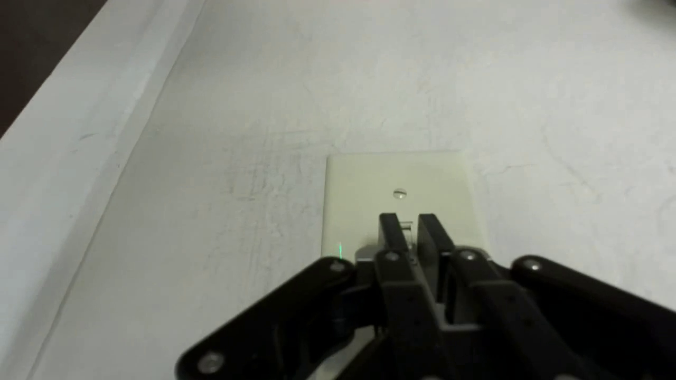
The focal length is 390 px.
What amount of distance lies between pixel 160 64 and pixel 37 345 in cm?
19.0

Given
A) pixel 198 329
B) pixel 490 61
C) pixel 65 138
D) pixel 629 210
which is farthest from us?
pixel 490 61

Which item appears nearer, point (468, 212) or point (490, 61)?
point (468, 212)

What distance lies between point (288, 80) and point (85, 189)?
0.472ft

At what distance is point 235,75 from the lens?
0.926 ft

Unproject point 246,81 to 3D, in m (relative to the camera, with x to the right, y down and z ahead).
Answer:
(-0.066, -0.080, 0.277)

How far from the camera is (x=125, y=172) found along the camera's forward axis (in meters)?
0.230

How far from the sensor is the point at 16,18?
128.6cm

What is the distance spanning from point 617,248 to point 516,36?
175 millimetres

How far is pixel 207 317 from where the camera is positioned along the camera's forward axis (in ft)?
0.572

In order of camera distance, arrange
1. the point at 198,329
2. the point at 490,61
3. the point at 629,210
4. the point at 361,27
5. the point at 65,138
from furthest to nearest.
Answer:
1. the point at 361,27
2. the point at 490,61
3. the point at 65,138
4. the point at 629,210
5. the point at 198,329

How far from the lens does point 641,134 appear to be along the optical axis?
0.739ft

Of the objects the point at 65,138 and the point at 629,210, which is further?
the point at 65,138

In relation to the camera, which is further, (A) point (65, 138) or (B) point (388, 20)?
(B) point (388, 20)

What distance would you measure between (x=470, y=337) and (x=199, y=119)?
0.725 feet

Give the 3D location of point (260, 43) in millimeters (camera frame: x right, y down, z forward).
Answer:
(-63, -118, 306)

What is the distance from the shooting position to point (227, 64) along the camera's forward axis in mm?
291

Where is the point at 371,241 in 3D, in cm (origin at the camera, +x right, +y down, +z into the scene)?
(1.6, 2.5, 19.2)

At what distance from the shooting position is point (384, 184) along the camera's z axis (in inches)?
8.34

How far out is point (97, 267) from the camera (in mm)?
192

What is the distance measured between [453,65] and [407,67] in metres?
0.032

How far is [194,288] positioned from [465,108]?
190 millimetres

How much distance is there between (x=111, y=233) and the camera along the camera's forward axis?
8.04 inches
